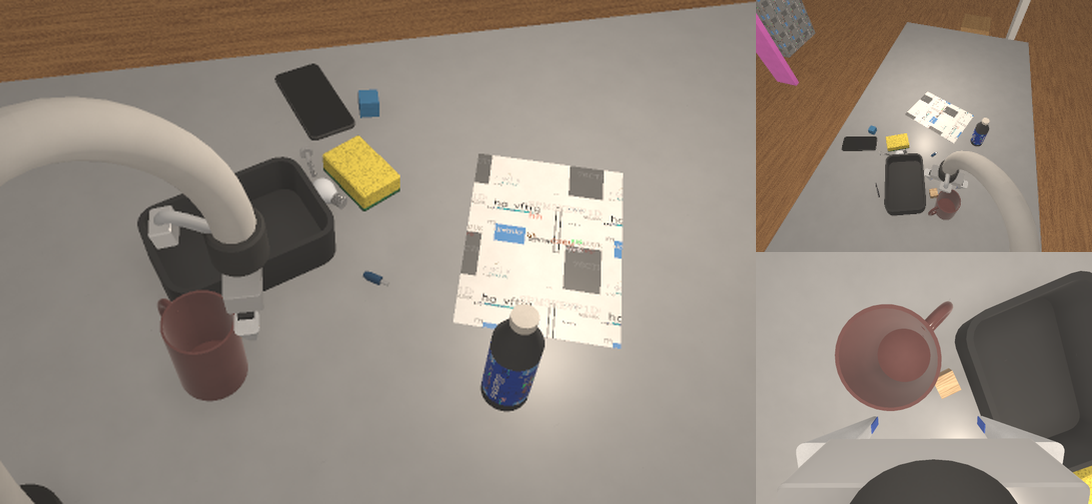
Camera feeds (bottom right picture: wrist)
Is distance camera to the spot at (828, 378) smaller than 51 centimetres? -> yes
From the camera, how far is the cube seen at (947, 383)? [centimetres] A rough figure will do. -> 21 centimetres
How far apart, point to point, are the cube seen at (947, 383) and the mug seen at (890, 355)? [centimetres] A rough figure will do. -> 9 centimetres
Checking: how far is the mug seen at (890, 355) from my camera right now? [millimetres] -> 229 millimetres
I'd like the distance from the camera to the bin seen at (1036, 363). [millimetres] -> 235 millimetres
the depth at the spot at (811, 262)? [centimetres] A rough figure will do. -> 21 centimetres
